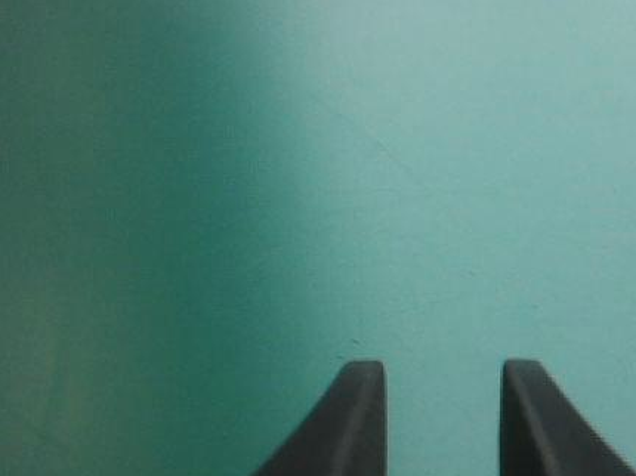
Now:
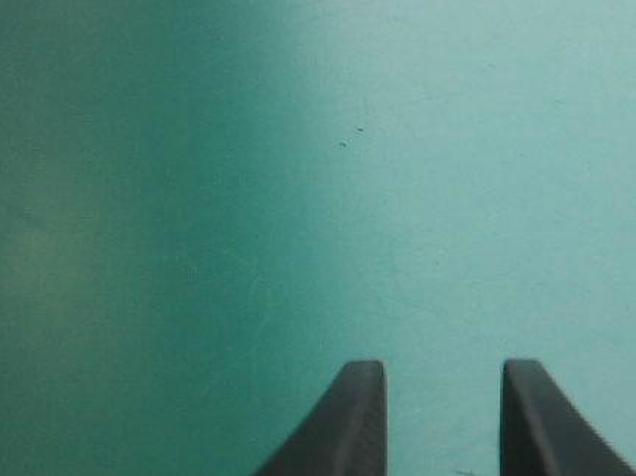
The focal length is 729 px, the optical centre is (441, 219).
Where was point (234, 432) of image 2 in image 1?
out of view
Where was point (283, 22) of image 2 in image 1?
[285, 243]
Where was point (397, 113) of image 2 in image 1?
[388, 326]
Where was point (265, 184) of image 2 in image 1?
[271, 405]
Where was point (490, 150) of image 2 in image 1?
[473, 359]
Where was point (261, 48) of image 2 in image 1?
[266, 269]
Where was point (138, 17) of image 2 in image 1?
[157, 245]
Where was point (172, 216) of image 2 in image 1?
[187, 443]
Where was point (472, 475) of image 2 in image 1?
out of view
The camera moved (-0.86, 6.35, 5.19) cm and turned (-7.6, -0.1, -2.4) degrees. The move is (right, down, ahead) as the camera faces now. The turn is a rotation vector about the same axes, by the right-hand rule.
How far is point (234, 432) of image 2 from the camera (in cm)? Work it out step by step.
Match in image 1: out of view, so can't triangulate
Depth ≈ 30.8 cm
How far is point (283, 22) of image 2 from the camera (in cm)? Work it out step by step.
Match in image 1: (285, 243)
Lens distortion: small
Corrected for the turn = (285, 243) rotated by (7.6, 0.1, 2.4) degrees = (287, 140)
Shift in y = 140 − 22 = 118 px
Pixels from centre = 140 − 219 = -79 px
Depth = (focal length × move down − pixels from centre × move ahead) ÷ shift = (729 × 6.35 − (-79) × 5.19) ÷ 118 = (4629.15 − (-410.01)) ÷ 118 = 5039.16 ÷ 118 = 42.7 cm
